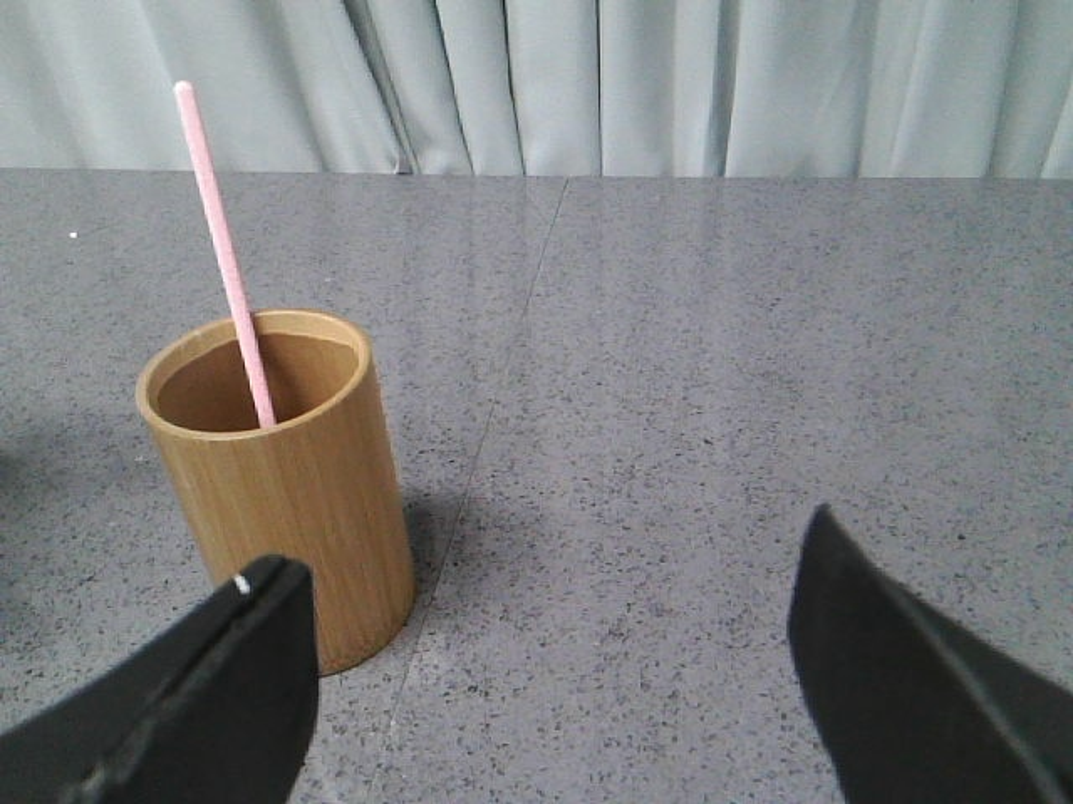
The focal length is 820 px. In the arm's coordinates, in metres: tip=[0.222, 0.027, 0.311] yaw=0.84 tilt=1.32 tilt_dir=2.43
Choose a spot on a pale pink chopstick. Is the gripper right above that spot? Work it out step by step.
Pale pink chopstick: pixel (185, 92)
Where the gripper would land: below the picture
Error right in the picture ≈ -0.129 m
Error up in the picture ≈ 0.236 m
Picture right, in the arm's axes = (cos(yaw), sin(yaw)) = (cos(0.84), sin(0.84)) = (0.667, 0.745)
Picture up, in the arm's axes = (-sin(yaw), cos(yaw)) = (-0.745, 0.667)
Move = error right × picture right + error up × picture up = -0.129 × (0.667, 0.745) + 0.236 × (-0.745, 0.667) = (-0.262, 0.061) m
New position = tip + move = (0.222, 0.027) + (-0.262, 0.061) = (-0.040, 0.088) m
Length of the move = √((-0.262)² + 0.061²) = 0.269 m
Lined up (within 0.02 m)? 0.269 ≥ 0.02, so no
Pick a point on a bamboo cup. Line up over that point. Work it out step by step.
Bamboo cup: pixel (304, 489)
Where the gripper would land: below the picture
Error right in the picture ≈ -0.091 m
Error up in the picture ≈ 0.136 m
Picture right, in the arm's axes = (cos(yaw), sin(yaw)) = (cos(0.84), sin(0.84)) = (0.667, 0.745)
Picture up, in the arm's axes = (-sin(yaw), cos(yaw)) = (-0.745, 0.667)
Move = error right × picture right + error up × picture up = -0.091 × (0.667, 0.745) + 0.136 × (-0.745, 0.667) = (-0.162, 0.023) m
New position = tip + move = (0.222, 0.027) + (-0.162, 0.023) = (0.060, 0.050) m
Length of the move = √((-0.162)² + 0.023²) = 0.164 m
Lined up before moving (within 0.02 m)? 0.164 ≥ 0.02, so no
